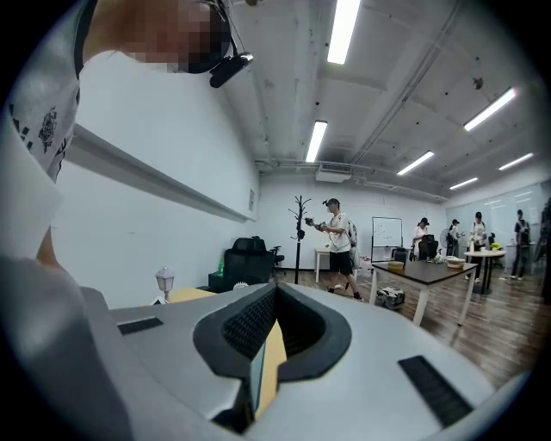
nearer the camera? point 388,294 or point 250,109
Point 388,294.
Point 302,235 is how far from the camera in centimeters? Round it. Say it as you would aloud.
Two hundred thirteen centimetres.
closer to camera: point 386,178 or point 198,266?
Point 198,266.
